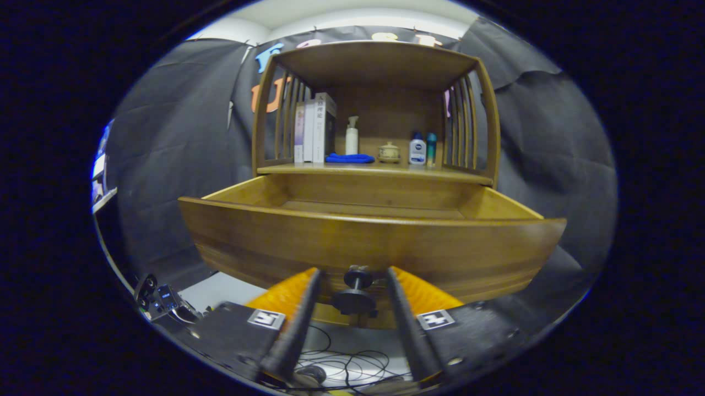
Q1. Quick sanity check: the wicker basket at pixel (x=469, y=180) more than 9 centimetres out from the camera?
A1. Wicker basket not found.

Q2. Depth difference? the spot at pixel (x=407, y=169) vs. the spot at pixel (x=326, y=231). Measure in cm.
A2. 24.3

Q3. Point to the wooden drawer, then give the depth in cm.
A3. (x=369, y=242), 12.8 centimetres

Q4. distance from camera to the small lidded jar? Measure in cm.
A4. 56.7

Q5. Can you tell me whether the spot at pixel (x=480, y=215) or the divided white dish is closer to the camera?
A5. No divided white dish in view.

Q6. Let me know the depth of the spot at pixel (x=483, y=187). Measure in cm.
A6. 30.6

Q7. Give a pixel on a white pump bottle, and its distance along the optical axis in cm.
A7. (x=351, y=137), 59.5 centimetres

